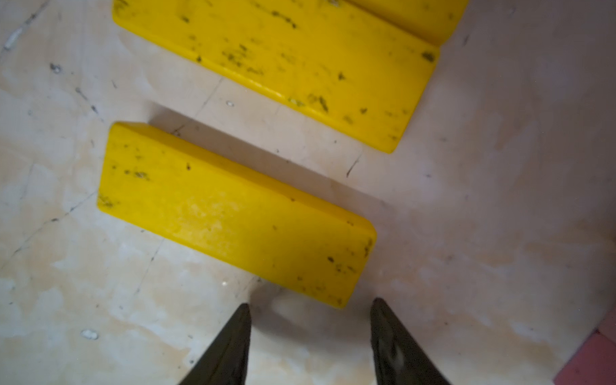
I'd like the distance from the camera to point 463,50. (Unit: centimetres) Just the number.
7.7
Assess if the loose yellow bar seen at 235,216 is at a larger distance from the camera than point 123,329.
No
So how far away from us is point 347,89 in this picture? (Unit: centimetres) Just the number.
6.7
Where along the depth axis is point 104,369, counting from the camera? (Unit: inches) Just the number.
4.4
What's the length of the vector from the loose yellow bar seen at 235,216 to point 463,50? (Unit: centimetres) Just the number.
9.3
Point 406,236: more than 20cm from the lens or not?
No
